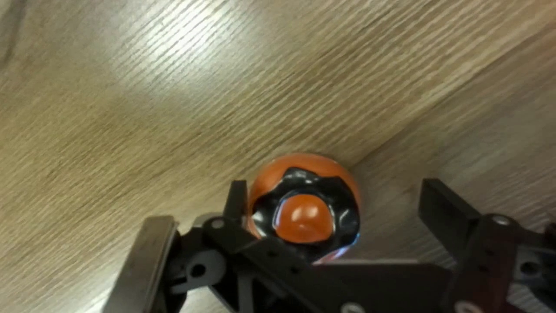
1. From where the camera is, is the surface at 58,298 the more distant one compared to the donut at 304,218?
yes
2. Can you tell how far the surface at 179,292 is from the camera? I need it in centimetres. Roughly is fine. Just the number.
11
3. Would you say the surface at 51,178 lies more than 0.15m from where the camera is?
yes
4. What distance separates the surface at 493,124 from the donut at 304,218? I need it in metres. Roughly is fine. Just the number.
0.11
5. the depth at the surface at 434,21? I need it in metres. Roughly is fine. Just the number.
0.16
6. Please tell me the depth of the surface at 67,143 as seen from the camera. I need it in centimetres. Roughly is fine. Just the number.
20
